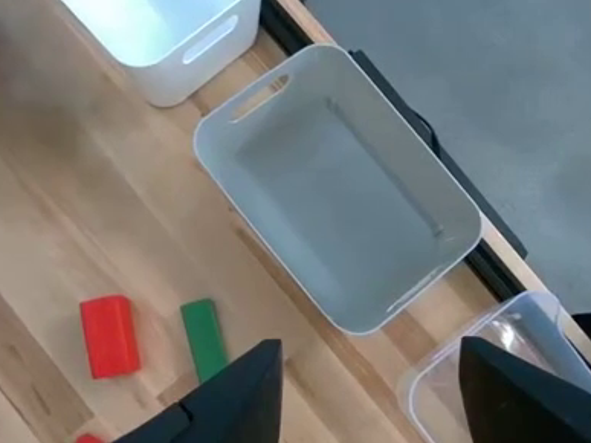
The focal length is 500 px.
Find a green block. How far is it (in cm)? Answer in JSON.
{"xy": [206, 345], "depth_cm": 39.6}
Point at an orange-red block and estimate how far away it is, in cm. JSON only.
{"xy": [104, 312], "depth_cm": 37.7}
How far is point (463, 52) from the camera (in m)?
1.46
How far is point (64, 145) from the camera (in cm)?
42.3
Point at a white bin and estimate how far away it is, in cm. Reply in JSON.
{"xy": [359, 211], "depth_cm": 43.9}
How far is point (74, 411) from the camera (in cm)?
39.1
